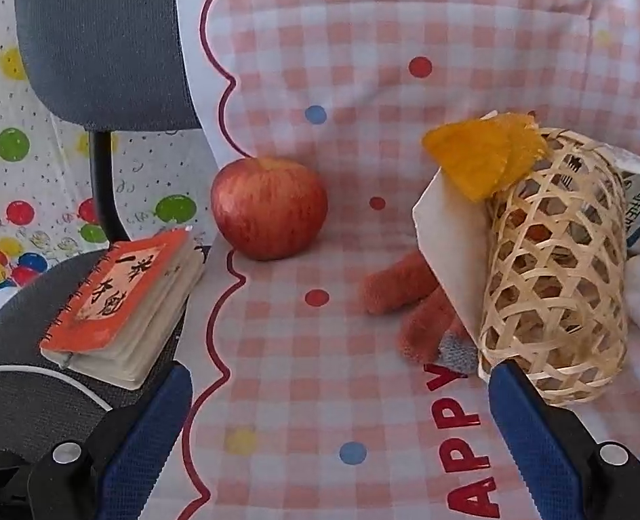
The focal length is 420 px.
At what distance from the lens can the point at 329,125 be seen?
0.279 metres

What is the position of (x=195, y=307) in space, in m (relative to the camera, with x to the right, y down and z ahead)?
(-0.078, 0.030, 0.253)

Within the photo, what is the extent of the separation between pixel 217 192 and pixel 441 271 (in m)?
0.166

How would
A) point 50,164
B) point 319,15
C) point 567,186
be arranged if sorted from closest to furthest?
point 567,186
point 319,15
point 50,164

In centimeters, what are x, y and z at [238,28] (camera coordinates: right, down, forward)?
(-5.3, -14.8, 23.6)

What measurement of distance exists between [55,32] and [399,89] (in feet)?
0.839

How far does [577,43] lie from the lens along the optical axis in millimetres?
226

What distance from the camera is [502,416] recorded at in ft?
0.320

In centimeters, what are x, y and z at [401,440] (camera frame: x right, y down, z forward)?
(3.7, 8.3, 17.8)

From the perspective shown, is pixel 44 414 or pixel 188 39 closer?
pixel 44 414

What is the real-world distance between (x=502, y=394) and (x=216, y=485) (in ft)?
0.435

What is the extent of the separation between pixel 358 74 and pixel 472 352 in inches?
7.21

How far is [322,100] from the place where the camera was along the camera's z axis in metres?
0.266

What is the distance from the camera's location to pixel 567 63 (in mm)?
237

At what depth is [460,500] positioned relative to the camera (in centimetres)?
15.0

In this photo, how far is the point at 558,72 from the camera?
0.242 m

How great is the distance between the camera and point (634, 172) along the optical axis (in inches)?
8.21

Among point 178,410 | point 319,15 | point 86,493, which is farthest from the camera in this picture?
point 319,15

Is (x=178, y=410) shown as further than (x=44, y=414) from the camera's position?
No

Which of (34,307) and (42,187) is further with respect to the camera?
(42,187)

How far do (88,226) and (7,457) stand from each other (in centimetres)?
39.1

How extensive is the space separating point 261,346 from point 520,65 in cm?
24.5

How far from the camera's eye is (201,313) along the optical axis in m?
0.249
